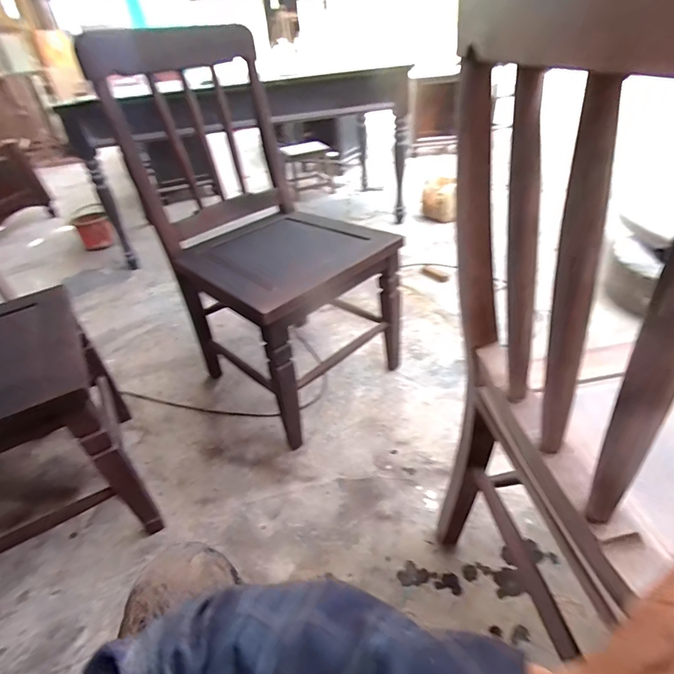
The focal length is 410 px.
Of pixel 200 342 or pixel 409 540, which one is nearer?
pixel 409 540

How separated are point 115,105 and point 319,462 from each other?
99.1 centimetres

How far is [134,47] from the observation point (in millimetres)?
904

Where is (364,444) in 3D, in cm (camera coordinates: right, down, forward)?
(7.7, 29.6, 113.1)

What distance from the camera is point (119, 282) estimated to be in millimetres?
2030

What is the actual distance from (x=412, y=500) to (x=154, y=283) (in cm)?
166.5

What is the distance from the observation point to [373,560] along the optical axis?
0.871m

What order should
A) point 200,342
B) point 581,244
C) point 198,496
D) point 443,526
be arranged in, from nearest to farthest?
point 581,244 < point 443,526 < point 198,496 < point 200,342

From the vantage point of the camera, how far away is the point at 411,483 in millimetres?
1011

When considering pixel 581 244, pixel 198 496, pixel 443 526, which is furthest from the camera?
pixel 198 496

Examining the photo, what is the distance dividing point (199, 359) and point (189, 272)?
0.351m

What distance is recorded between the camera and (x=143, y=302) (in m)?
1.974

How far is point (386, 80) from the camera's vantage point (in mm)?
1980

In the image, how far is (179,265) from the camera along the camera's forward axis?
112.1cm

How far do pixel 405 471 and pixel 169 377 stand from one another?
2.805 feet

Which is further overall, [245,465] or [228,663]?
[245,465]

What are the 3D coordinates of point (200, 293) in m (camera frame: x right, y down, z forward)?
(-0.398, -0.127, 1.193)

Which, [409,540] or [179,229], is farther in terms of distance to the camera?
[179,229]

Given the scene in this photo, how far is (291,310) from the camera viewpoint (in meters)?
0.892

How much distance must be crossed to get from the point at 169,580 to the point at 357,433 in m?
0.792

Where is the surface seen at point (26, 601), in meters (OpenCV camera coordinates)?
(-0.660, 0.563, 0.869)

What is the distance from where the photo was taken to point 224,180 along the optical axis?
4.348 ft

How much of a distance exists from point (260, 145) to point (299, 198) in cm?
159.9
